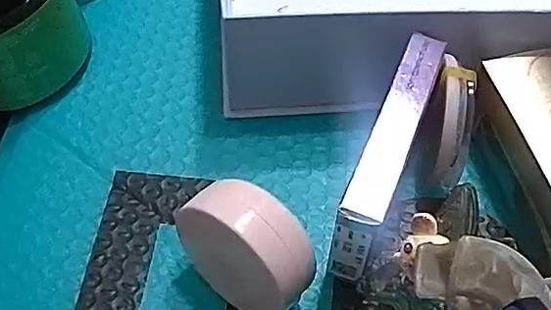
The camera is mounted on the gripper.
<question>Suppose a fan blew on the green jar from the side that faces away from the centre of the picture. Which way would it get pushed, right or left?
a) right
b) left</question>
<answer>a</answer>
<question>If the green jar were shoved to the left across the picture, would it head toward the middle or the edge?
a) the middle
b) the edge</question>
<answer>b</answer>
